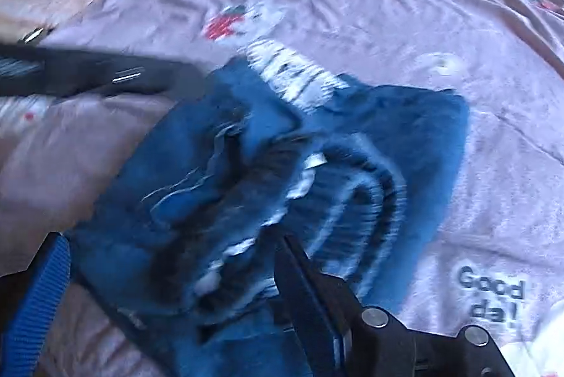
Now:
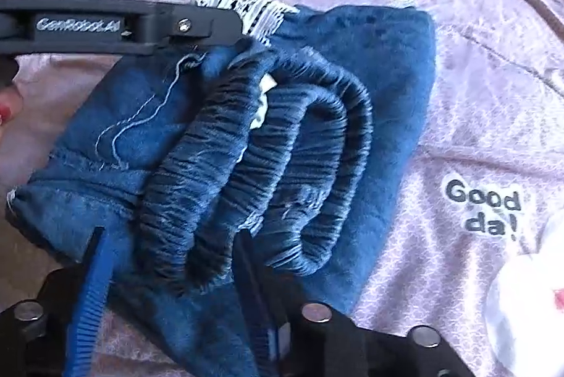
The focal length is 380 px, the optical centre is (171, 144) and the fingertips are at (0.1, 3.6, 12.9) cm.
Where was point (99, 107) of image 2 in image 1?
[145, 164]
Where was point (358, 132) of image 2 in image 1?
[388, 218]
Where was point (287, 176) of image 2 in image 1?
[320, 250]
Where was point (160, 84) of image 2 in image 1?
[204, 152]
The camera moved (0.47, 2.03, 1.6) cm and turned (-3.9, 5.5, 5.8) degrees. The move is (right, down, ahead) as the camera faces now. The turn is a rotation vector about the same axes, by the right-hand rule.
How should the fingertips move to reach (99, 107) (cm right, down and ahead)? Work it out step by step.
In image 1: (145, 164)
Lens distortion: small
Corrected for the turn = (145, 164) rotated by (3.9, -5.5, -5.8) degrees = (109, 143)
Parallax in y = 143 - 107 = 36 px
Pixels from centre = 143 - 144 = -1 px
Depth = (focal length · move down - pixels from centre · move ahead) / parallax = (380 · 2.03 - (-1) · 1.6) / 36 = (771.4 - (-1.6)) / 36 = 773 / 36 = 21.5 cm
Right of the camera = (x - centre x) · depth / focal length = (99 - 171) · 21.5 / 380 = -4.1 cm
Down from the camera = (y - centre y) · depth / focal length = (107 - 144) · 21.5 / 380 = -2.1 cm
From the fingertips = (right, down, depth) - fingertips = (-4.1, -2.1, 21.5) - (0.1, 3.6, 12.9) = (-4.2, -5.7, 8.6) cm
Would closing now pinch that exact spot? no
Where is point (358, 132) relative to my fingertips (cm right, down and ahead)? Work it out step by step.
In image 1: (388, 218)
Lens distortion: too large to triangulate
Estimated depth ≈ 14.7 cm
Right of the camera ≈ 7.9 cm
Down from the camera ≈ -0.5 cm
From the fingertips = (right, down, depth) - fingertips = (7.9, -0.5, 14.7) - (0.1, 3.6, 12.9) = (7.8, -4.1, 1.8) cm
Would closing now pinch that exact spot? no
